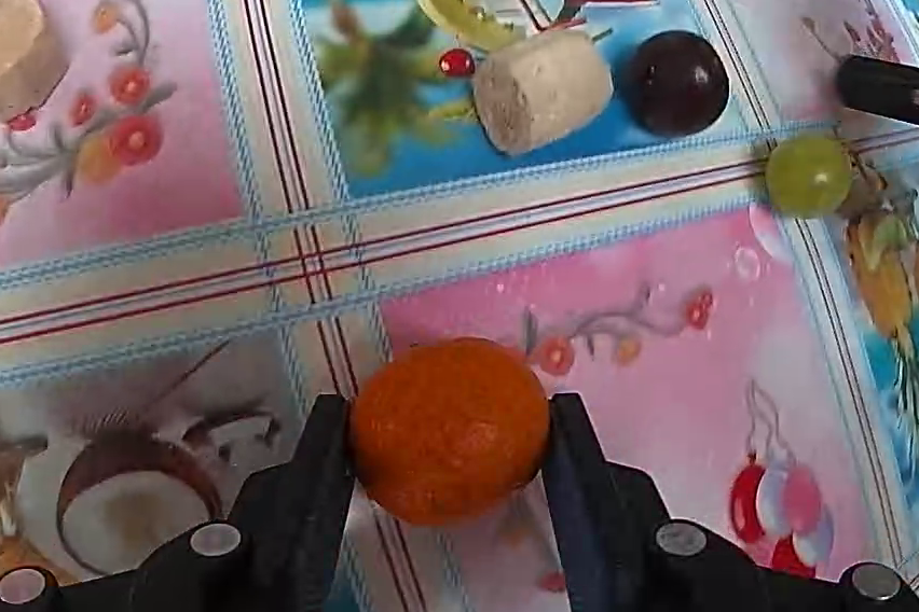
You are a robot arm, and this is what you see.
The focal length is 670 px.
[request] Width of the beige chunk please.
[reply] 3.2 cm or so.
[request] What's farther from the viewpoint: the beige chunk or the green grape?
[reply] The green grape, it's more distant.
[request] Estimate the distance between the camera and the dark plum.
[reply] That's 15.6 cm.
